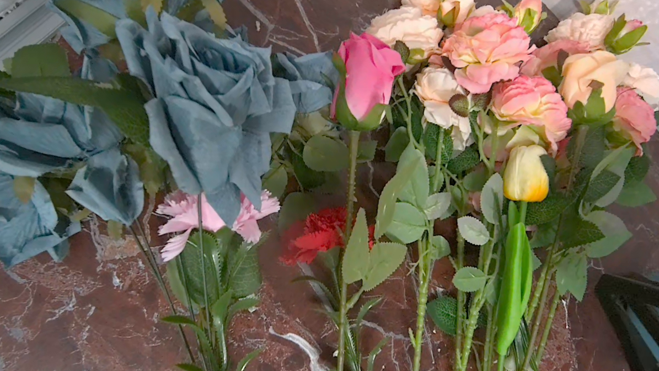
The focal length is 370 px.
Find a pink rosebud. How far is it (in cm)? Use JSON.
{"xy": [633, 121], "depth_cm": 34.5}
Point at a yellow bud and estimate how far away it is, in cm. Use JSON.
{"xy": [526, 185], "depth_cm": 29.4}
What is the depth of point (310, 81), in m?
0.249
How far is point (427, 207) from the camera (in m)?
0.318
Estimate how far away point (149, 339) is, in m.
0.264
